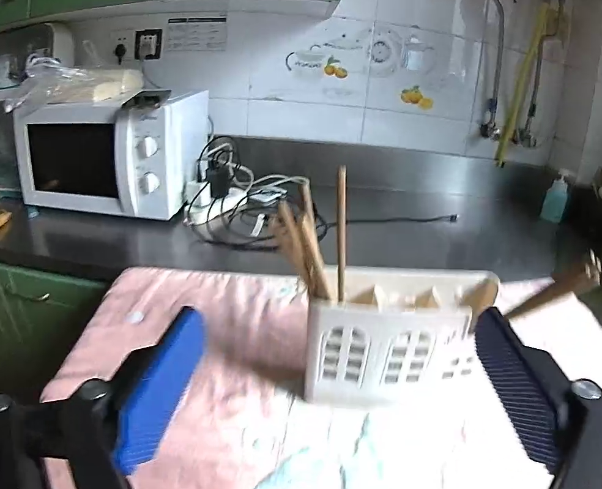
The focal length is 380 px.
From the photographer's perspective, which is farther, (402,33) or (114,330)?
(402,33)

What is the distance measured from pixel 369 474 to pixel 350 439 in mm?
45

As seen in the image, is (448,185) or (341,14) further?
(448,185)

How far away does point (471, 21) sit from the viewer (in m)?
0.864

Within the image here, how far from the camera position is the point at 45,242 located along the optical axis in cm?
66.6

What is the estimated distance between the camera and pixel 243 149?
3.444ft

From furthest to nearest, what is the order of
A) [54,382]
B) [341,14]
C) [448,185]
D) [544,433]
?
1. [448,185]
2. [341,14]
3. [54,382]
4. [544,433]

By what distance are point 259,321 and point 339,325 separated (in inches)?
8.00

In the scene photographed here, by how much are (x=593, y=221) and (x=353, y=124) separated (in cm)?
76.7

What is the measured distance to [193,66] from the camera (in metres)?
0.951

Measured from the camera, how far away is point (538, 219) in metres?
0.954

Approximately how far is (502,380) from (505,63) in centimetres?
113.8

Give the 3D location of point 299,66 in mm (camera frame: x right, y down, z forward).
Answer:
(-12, -485, 954)

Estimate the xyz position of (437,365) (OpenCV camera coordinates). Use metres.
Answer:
(0.133, 0.124, 0.348)

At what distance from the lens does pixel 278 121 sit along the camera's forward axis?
1027mm

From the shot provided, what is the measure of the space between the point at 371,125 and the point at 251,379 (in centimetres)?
83.2

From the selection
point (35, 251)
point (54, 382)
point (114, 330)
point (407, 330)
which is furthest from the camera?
point (35, 251)

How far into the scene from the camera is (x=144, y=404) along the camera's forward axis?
7.8cm

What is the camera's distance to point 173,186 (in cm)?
76.1

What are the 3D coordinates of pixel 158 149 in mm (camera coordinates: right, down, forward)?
(-285, -182, 695)

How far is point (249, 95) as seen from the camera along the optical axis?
0.993 m

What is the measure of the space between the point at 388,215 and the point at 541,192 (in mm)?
593

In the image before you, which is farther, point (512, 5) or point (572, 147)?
point (572, 147)
